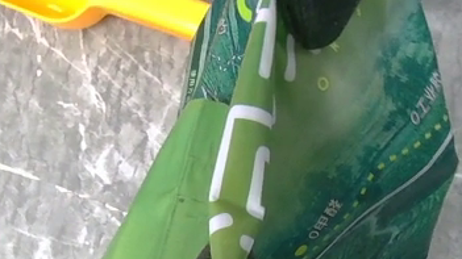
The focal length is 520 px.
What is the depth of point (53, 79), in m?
0.350
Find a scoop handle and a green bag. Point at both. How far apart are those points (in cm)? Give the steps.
Scoop handle: at (136, 0), depth ≈ 29.8 cm
Green bag: at (308, 162), depth ≈ 14.2 cm
Gap across the image ≈ 13.3 cm
Depth gap = 29.8 − 14.2 = 15.6 cm
Distance = √(gap across the image² + depth gap²) = √(13.3² + 15.6²) = 20.5 cm
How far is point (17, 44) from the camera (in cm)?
36.2
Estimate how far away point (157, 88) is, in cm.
32.8
